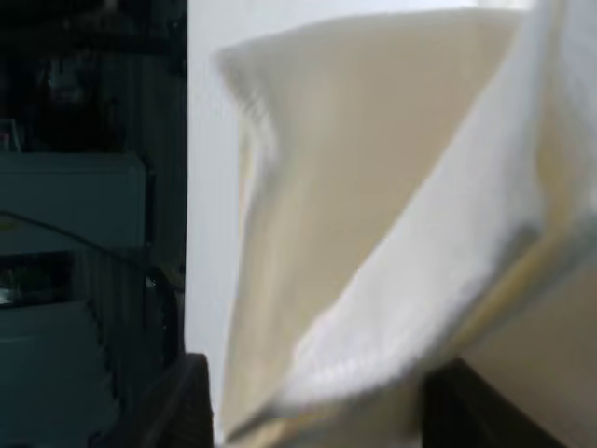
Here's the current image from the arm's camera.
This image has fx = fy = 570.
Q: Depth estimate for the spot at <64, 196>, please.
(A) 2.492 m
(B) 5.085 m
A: A
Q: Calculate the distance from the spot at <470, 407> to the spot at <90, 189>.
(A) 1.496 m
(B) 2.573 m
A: B
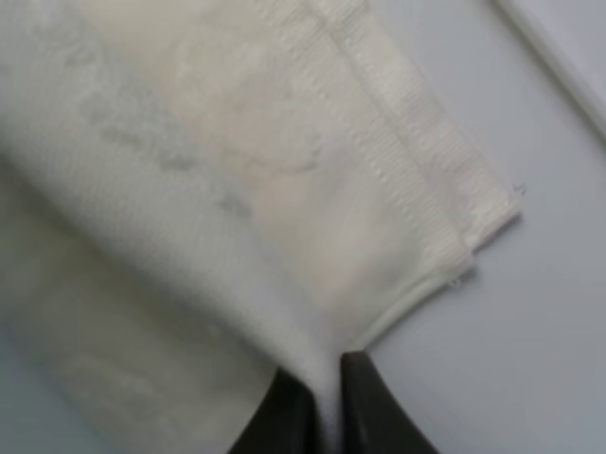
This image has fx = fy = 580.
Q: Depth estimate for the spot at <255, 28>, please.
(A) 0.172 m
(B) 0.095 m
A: A
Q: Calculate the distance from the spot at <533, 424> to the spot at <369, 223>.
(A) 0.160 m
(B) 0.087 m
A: B
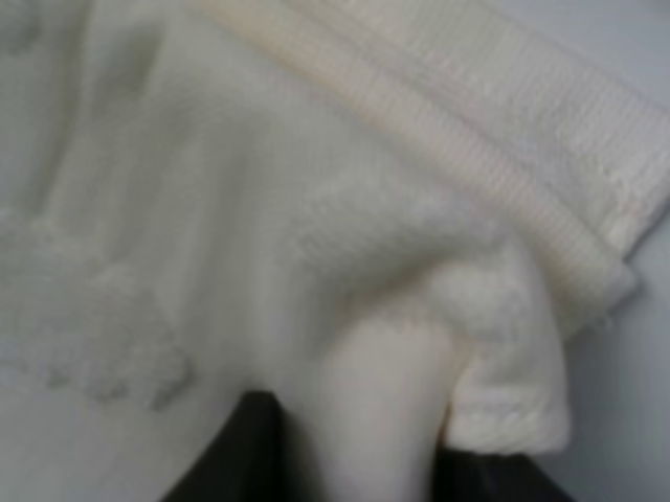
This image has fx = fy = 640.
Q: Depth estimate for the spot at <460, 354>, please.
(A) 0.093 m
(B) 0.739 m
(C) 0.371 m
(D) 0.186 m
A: A
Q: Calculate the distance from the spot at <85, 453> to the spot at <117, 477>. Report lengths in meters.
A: 0.008 m
